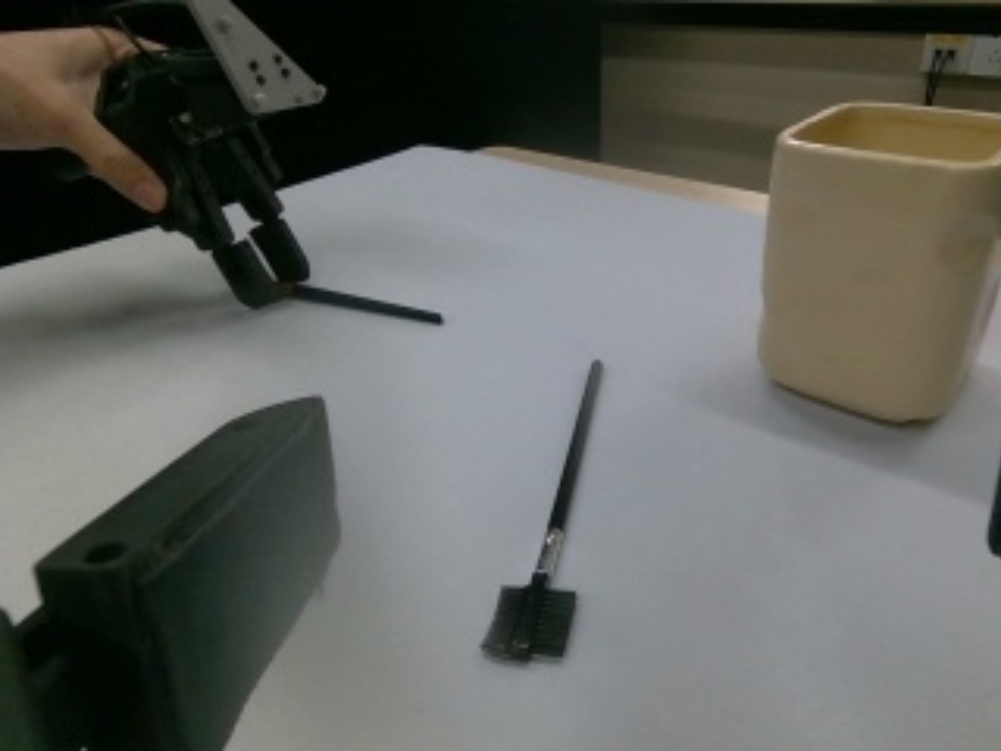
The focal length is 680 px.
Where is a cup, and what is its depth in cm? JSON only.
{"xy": [896, 176], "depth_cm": 22.8}
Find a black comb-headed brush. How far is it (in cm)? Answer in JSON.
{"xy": [533, 611], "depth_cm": 21.0}
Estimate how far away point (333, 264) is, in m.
0.457
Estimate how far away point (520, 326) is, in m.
0.371
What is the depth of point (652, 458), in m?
0.274
